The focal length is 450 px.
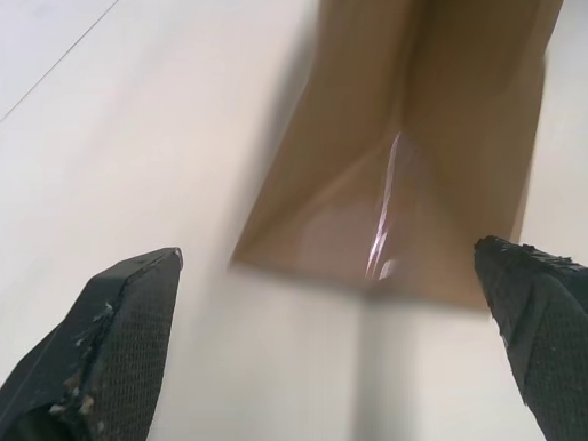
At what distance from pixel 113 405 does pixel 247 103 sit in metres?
0.197

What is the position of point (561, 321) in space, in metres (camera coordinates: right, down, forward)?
(0.042, 0.016, 0.070)

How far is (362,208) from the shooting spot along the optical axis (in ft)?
0.643

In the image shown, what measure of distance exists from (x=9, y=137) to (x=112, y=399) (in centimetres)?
21.4

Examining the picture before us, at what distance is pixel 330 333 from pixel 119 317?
0.110m

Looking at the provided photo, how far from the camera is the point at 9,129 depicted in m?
0.234

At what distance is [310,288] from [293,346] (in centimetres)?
2.4

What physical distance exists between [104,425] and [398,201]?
6.17 inches

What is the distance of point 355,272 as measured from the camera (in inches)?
7.11

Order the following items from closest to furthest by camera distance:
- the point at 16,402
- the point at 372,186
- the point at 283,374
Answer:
the point at 16,402 < the point at 283,374 < the point at 372,186

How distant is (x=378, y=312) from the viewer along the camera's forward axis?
172mm

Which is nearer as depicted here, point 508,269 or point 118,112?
point 508,269

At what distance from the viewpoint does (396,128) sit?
0.210m

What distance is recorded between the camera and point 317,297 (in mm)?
175

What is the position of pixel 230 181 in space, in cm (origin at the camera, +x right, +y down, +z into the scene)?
(-2.8, -1.8, 20.6)

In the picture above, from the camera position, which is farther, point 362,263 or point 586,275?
point 362,263

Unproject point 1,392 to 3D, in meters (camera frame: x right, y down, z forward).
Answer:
(-0.039, 0.023, 0.060)

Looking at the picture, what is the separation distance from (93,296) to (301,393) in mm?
101

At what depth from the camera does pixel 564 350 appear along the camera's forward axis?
6.9cm

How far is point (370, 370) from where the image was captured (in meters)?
0.158

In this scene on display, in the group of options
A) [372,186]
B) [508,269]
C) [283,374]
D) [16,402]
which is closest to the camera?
[16,402]

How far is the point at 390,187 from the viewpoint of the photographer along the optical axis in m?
0.201

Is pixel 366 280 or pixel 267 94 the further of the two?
pixel 267 94
